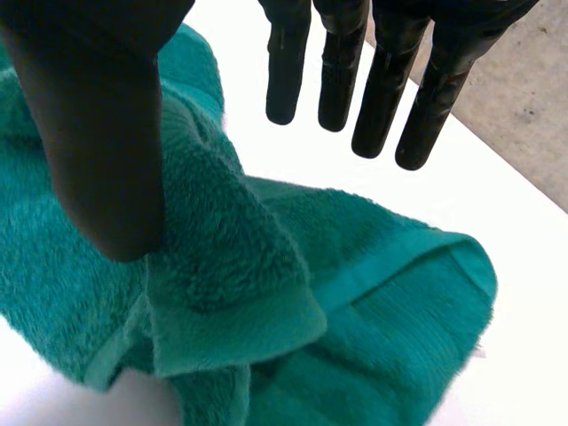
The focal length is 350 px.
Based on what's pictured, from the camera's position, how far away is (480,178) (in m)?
0.512

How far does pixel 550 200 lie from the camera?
0.556 m

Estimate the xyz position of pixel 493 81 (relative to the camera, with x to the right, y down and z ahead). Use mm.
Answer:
(349, -212, 569)

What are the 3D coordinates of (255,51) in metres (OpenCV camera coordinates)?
(-0.036, -0.221, 0.484)

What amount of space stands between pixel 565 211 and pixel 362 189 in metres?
0.400

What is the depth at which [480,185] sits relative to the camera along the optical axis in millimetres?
499

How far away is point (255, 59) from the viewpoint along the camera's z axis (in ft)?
1.553

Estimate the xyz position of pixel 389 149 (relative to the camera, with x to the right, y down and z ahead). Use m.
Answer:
(0.144, -0.080, 0.464)

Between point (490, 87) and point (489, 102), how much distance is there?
24mm

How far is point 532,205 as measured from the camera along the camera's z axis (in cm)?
52.4

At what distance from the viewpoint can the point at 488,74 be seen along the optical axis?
57.1 centimetres

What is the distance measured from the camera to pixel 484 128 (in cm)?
59.8

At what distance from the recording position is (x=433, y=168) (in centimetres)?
47.9

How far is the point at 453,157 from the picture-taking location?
1.704 feet
